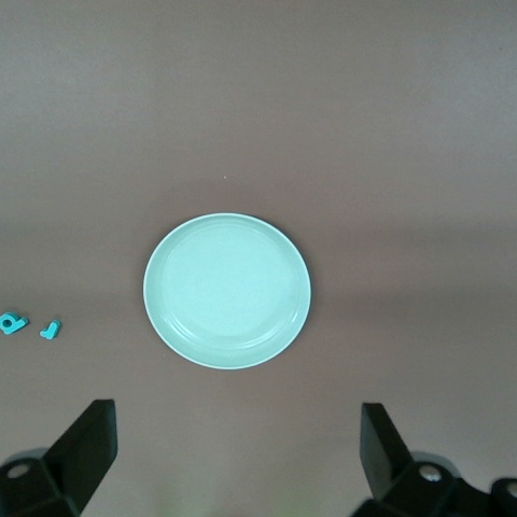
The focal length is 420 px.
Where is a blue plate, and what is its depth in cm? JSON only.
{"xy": [227, 282], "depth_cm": 51.2}
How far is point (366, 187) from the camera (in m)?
0.485
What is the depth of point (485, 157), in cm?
47.8
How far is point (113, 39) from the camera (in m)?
0.439
